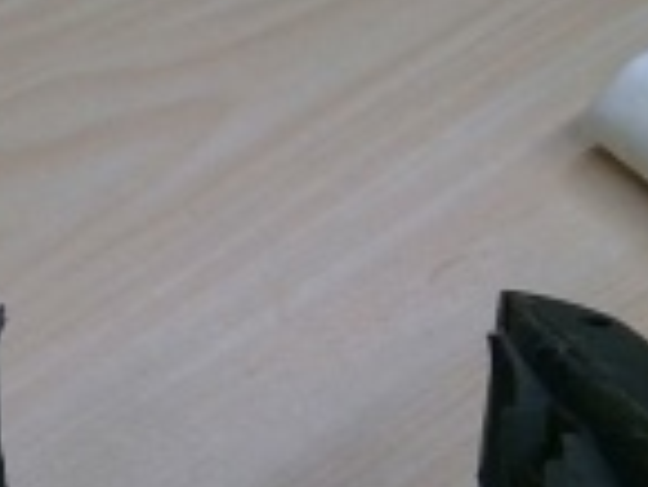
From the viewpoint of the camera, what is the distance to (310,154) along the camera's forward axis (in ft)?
0.66

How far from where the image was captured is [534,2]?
23.4cm

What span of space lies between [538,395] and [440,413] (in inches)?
2.64

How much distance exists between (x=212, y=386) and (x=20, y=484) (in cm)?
3.6

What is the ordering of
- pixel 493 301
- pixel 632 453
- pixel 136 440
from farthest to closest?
pixel 493 301
pixel 136 440
pixel 632 453

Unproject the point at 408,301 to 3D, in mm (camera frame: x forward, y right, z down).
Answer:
(178, 14, 11)

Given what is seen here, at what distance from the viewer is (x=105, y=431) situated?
0.16 meters

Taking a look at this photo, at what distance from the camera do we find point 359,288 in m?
0.18

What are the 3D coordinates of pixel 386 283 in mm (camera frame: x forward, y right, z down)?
(180, 11, 8)

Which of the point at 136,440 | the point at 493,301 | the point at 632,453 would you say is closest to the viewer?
the point at 632,453

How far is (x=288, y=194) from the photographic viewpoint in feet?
0.63

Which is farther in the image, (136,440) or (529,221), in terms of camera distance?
(529,221)

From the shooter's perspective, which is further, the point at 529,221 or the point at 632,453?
the point at 529,221

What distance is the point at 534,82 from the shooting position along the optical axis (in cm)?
21.7

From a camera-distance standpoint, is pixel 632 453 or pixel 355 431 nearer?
pixel 632 453

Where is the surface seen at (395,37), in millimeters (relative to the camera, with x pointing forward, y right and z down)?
(223, 15, -45)

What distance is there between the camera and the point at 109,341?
0.551ft

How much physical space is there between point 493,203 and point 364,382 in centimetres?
4.8

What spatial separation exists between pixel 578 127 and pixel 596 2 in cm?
4.1

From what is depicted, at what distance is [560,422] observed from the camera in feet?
0.31

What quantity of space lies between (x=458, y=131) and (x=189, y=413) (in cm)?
8.4

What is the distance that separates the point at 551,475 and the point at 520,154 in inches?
4.67

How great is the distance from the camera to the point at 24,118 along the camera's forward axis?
0.20 metres
